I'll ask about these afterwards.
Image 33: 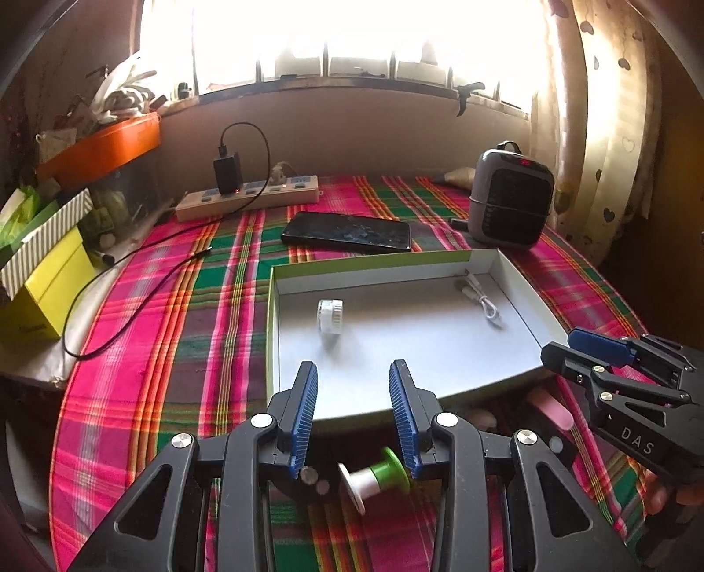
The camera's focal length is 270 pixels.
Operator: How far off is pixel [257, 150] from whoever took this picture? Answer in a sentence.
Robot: I'd estimate 0.483 m.
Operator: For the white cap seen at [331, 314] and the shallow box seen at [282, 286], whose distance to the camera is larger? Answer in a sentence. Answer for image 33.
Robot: The shallow box is farther.
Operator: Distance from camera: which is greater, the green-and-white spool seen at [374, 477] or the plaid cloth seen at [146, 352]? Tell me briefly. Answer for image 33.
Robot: The plaid cloth, by depth.
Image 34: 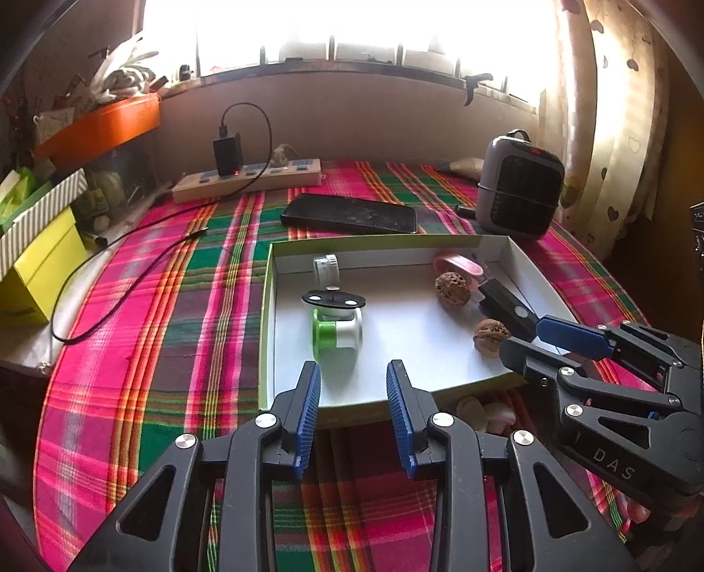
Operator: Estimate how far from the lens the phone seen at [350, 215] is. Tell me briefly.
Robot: Depth: 0.314 m.
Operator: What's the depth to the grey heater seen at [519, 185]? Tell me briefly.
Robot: About 0.271 m from the camera.
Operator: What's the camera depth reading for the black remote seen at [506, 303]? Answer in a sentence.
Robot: The camera is 0.200 m from the black remote seen at [506, 303].
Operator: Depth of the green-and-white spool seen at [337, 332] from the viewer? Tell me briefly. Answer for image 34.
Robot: 0.169 m.
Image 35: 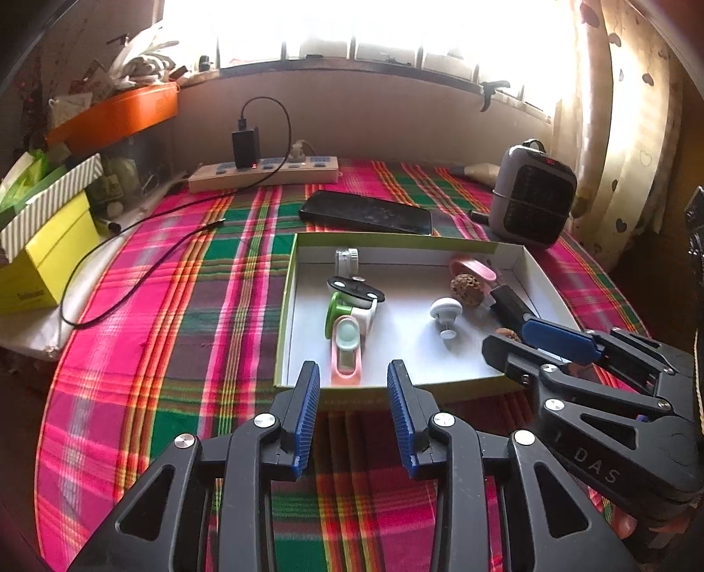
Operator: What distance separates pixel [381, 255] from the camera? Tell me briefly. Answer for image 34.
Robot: Depth: 0.247 m.
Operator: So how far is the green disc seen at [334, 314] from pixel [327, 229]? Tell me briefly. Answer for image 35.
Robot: roughly 0.154 m
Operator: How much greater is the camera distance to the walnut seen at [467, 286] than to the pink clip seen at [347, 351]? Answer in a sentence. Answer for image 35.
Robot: That's about 0.051 m.
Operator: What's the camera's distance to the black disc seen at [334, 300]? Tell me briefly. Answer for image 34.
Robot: Maybe 0.194 m.
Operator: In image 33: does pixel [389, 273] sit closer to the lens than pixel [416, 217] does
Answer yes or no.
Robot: yes
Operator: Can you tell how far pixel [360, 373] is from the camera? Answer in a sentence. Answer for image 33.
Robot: I'd estimate 0.200 m.
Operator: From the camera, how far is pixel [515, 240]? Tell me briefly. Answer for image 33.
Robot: Somewhere near 0.324 m.
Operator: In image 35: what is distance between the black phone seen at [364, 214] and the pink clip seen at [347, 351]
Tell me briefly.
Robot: Best guess: 0.206 m.
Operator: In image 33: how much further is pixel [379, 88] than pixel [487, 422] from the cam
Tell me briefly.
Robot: Roughly 0.292 m.
